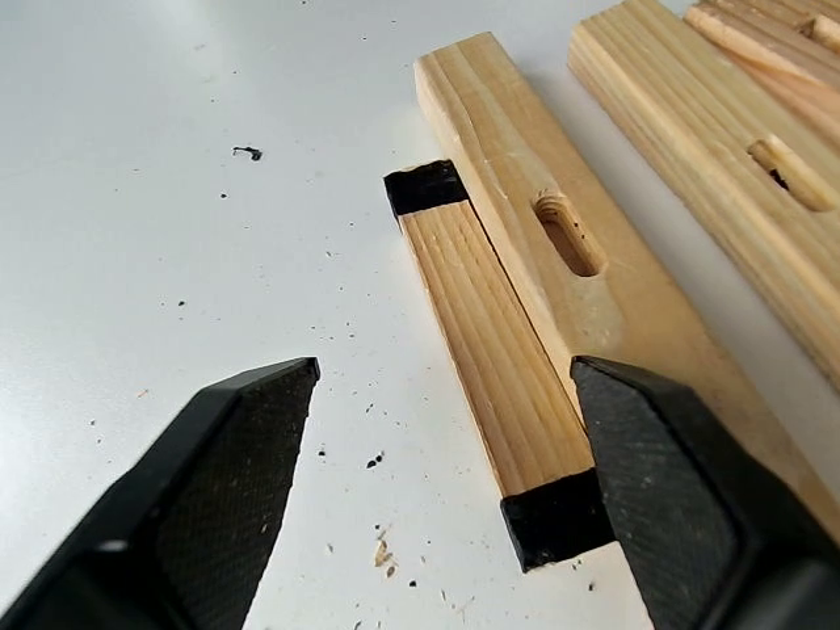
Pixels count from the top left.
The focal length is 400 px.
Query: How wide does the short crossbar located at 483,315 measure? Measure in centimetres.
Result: ~2.6 cm
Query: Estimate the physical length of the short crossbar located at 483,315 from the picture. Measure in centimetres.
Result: ~13.5 cm
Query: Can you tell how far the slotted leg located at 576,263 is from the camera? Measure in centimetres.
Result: ~12.0 cm
